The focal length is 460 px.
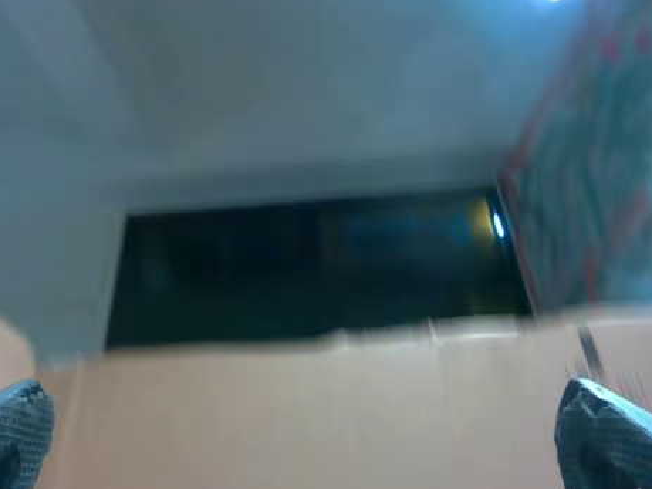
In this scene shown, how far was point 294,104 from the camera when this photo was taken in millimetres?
1498

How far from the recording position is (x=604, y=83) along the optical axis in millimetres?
1276

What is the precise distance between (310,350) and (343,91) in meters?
0.947

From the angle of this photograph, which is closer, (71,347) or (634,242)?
(634,242)

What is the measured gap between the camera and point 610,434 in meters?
0.064

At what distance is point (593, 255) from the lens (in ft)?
4.481

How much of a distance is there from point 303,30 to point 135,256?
3.938 ft

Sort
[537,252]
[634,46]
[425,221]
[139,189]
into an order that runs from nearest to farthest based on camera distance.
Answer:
1. [634,46]
2. [537,252]
3. [139,189]
4. [425,221]

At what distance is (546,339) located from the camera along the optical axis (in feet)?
2.575

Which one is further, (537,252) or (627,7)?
(537,252)

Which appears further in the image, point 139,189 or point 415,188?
point 415,188

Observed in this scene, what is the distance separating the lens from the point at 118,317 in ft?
5.969

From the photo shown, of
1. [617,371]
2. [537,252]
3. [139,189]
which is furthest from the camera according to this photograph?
[139,189]

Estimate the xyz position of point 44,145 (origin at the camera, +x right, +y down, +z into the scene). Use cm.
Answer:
(-98.3, -34.5, 153.6)

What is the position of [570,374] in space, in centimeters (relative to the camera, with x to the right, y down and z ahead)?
(38.5, 20.6, 75.4)

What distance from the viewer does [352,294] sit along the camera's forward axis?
1818 mm

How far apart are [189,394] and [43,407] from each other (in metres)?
0.754

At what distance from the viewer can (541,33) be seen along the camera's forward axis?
54.11 inches

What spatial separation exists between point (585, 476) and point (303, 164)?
1719 mm

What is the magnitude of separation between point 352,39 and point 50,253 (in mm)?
1555

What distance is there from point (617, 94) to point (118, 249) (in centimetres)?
184.9

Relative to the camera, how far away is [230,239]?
1.956 metres

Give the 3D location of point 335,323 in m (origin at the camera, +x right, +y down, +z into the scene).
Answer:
(0.033, 0.301, 1.771)
